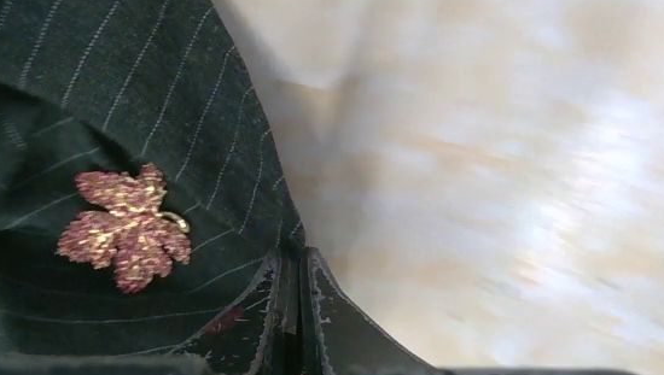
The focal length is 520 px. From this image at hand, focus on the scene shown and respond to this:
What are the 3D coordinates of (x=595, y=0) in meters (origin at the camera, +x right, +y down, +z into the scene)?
(0.071, -0.050, 0.142)

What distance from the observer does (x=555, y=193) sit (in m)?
0.158

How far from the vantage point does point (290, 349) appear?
0.097m

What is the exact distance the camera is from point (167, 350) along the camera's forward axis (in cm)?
16.6

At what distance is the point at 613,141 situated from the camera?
0.496 feet

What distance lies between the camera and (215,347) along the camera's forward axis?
0.078 metres

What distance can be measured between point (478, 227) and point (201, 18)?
0.107 m

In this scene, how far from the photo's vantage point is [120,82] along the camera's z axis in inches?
5.84

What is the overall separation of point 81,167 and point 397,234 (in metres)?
0.105

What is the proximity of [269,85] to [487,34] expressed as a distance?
0.066 m

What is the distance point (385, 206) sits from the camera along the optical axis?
16.8cm

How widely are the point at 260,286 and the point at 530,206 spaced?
92 millimetres

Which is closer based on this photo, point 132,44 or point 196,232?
point 132,44

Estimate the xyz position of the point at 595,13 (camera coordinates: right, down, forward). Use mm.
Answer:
(71, -47, 143)

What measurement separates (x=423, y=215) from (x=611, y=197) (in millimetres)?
55

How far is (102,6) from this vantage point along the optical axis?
0.478 feet

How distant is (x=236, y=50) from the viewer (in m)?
0.160

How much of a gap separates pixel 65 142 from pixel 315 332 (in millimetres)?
120

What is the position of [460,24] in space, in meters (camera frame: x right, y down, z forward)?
(0.036, -0.046, 0.149)
